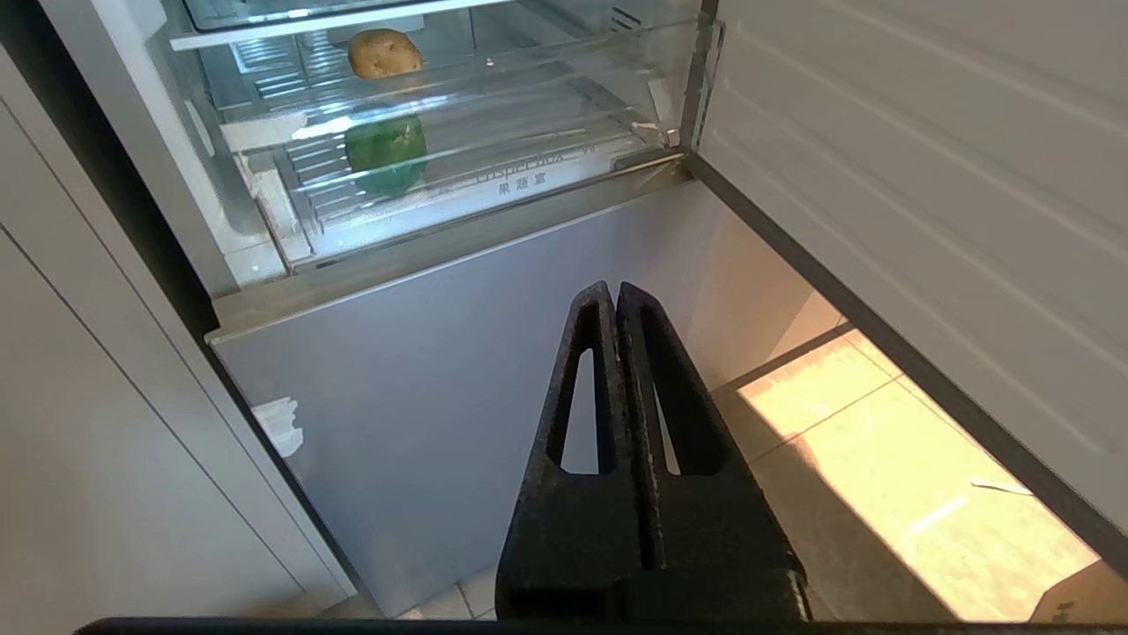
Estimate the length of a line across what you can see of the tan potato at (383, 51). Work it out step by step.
Real size ≈ 6.4 cm
Opposite edges: (348, 58), (416, 46)
Size in pixels = √((416 - 348)² + (58 - 46)²) = 69 px
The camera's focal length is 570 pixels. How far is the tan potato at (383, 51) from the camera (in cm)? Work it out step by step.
Distance = focal length · real size / size in pixels = 570 · 6.4 / 69 = 52.9 cm
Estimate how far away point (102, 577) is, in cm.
70.2
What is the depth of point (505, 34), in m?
0.593
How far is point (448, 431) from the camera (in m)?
0.773
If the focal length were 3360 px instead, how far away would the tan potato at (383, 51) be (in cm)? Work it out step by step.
Distance = focal length · real size / size in pixels = 3360 · 6.4 / 69 = 311.7 cm
